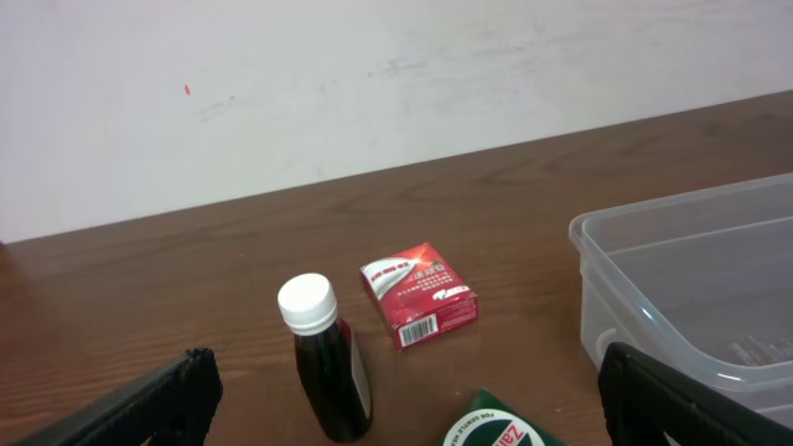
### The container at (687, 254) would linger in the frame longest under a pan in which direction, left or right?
Right

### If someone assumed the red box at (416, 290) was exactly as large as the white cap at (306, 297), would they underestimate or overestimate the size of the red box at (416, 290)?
Underestimate

